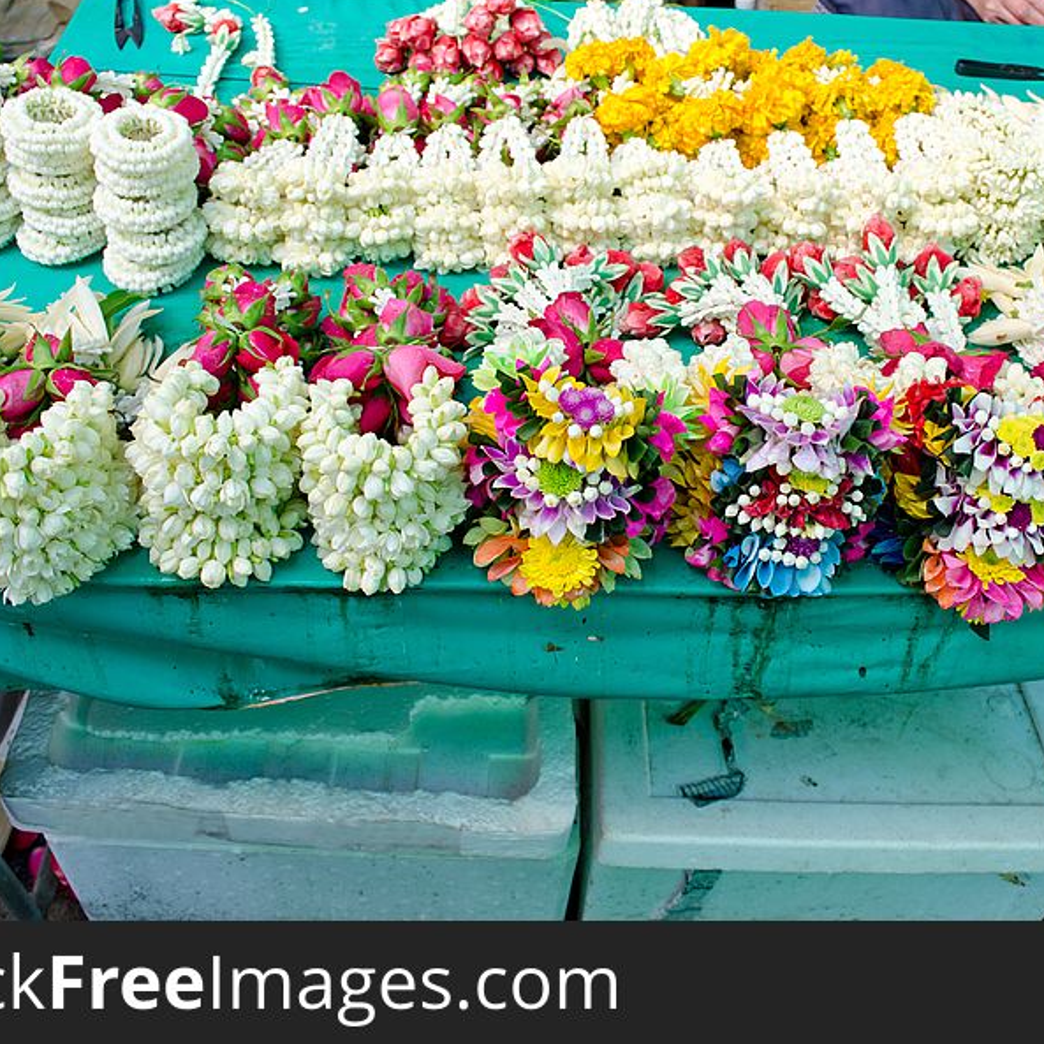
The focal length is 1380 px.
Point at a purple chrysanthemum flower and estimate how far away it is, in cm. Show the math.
Location: (558, 493)
Opposite edges: (488, 458), (624, 516)
Apparent size = sqrt((624 - 488)^2 + (516 - 458)^2) = 148 px
Real size ≈ 12.7 cm
Distance = focal length * real size / apparent size = 1380 * 12.7 / 148 = 118.4 cm
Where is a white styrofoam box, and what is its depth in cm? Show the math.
Location: (308, 808)
Opposite edges: (7, 803), (573, 808)
Apparent size = sqrt((573 - 7)^2 + (808 - 803)^2) = 566 px
Real size ≈ 57.9 cm
Distance = focal length * real size / apparent size = 1380 * 57.9 / 566 = 141.2 cm
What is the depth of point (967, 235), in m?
1.54
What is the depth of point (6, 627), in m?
1.27
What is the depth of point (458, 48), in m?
1.70
